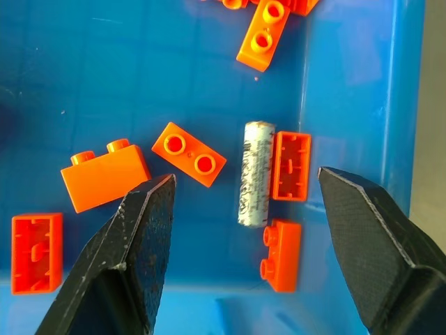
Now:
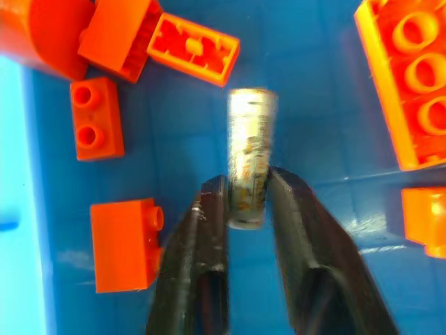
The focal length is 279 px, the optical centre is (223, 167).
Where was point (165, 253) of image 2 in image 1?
on the gripper
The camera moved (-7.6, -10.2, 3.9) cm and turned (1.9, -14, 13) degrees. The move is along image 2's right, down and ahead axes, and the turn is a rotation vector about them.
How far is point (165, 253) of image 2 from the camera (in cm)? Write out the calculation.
Match in image 1: it moves with the camera, so can't triangulate
Estimated depth ≈ 6.6 cm
